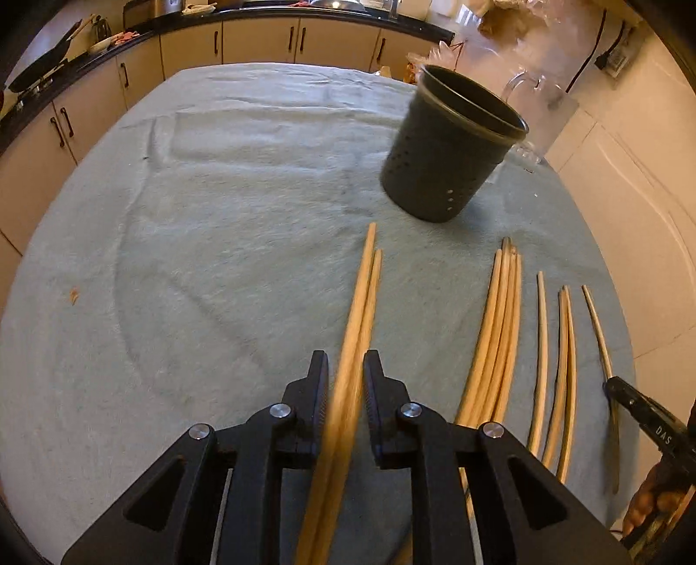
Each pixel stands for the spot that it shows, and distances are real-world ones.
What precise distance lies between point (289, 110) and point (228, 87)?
0.124 metres

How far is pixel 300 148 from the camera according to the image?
0.668 feet

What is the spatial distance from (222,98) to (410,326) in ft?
1.053

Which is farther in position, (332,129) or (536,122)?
(536,122)

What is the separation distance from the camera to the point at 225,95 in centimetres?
23.8

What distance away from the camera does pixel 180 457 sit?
0.166 ft

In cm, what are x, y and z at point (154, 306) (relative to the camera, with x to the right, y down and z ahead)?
(-10.8, 0.9, 12.2)

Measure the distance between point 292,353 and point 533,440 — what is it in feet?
0.543

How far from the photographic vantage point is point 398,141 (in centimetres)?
16.5

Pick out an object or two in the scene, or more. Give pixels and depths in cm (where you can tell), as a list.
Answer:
- single stick (542,347): 15.7 cm
- clear glass jug (540,108)
- pale green cloth (217,243): 14.7 cm
- dark perforated utensil holder (443,160): 14.5 cm

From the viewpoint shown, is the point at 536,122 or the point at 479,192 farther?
the point at 536,122

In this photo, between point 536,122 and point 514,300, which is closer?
point 514,300

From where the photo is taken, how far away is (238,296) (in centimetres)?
13.6

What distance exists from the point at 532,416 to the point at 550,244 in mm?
190

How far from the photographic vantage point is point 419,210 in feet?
0.605

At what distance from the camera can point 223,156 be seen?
0.603ft

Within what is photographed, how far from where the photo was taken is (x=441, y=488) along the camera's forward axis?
0.046m

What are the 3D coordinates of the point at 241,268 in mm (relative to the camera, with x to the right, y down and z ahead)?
(-59, -12, 144)
